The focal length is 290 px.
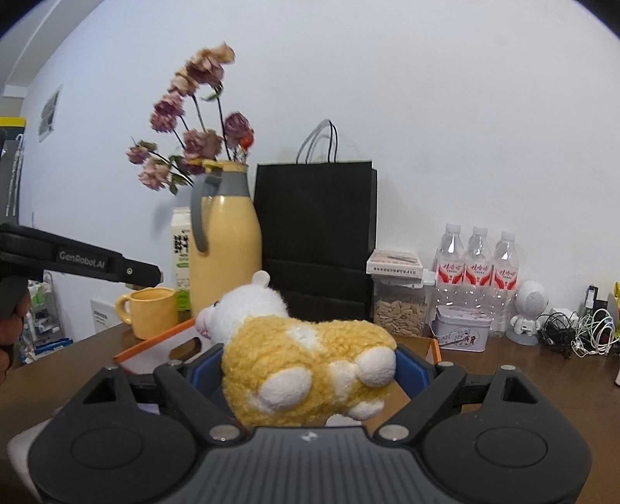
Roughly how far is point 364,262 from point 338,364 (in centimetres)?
41.9

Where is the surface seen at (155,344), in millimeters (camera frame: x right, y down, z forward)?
(-190, 79, 311)

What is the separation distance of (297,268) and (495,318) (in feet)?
1.420

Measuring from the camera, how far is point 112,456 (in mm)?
39

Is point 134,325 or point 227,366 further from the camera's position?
point 134,325

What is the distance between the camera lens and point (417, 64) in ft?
1.629

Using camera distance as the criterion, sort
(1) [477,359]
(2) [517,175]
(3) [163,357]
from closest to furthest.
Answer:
1. (3) [163,357]
2. (1) [477,359]
3. (2) [517,175]

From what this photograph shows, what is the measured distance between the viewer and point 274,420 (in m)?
0.101

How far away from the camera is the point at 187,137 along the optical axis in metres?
0.478

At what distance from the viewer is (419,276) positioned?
1.496ft

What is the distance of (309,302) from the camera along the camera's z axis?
571 mm

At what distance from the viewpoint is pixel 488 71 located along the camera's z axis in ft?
1.443

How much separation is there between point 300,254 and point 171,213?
1.633ft

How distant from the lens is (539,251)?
0.494 m

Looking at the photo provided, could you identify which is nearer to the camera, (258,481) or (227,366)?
(258,481)

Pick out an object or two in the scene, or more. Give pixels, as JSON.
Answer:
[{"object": "open cardboard box", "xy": [430, 344]}]

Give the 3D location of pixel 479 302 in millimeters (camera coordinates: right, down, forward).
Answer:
(347, 48, 519)

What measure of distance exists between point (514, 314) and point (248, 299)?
1.994 ft
